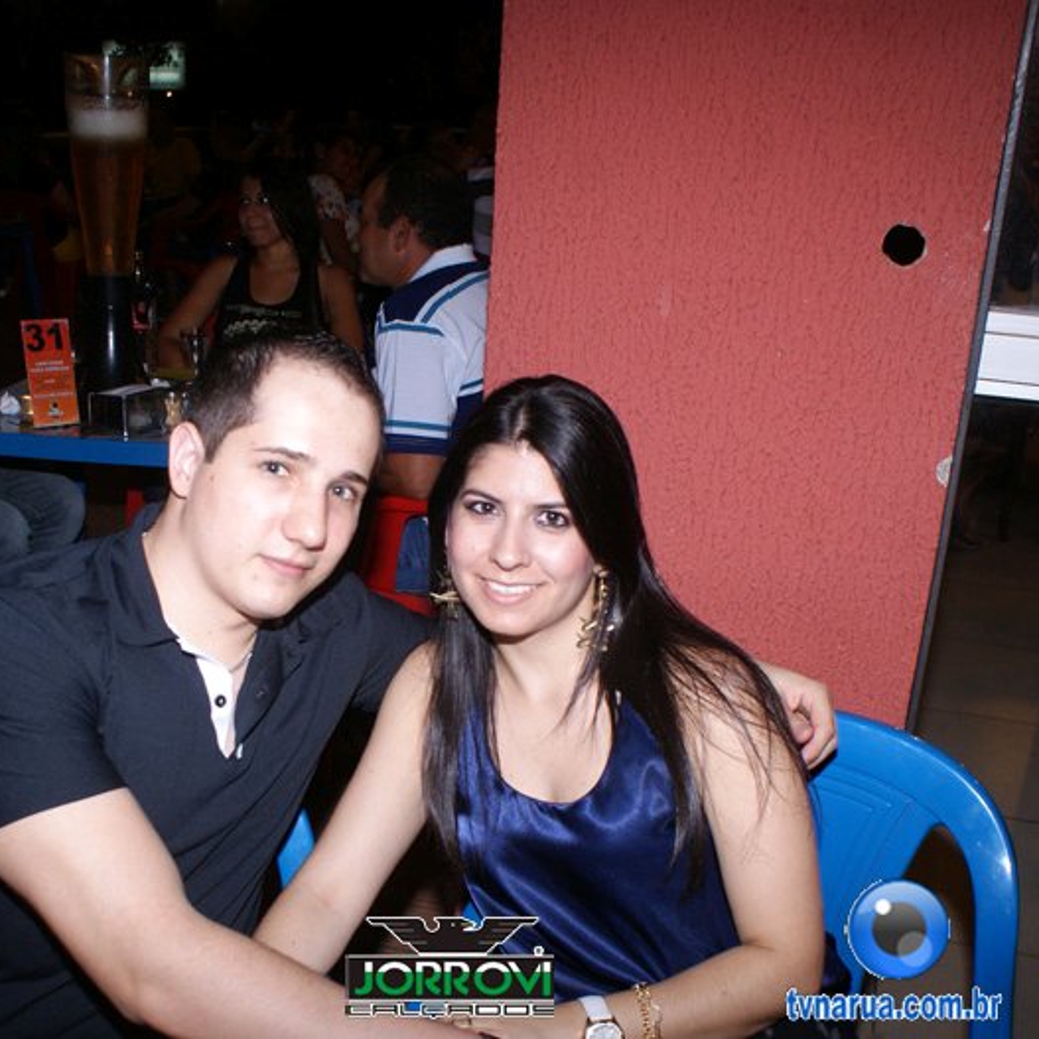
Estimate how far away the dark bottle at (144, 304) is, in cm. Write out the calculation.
Edge pixels: (140, 249), (147, 374)
Physical size: about 30.7 cm
Size in the image = sqrt((147 - 140)^2 + (374 - 249)^2) = 125 px
Focal length: about 1300 px
Distance from the camera = focal length * physical size / size in the image = 1300 * 30.7 / 125 = 319.3 cm
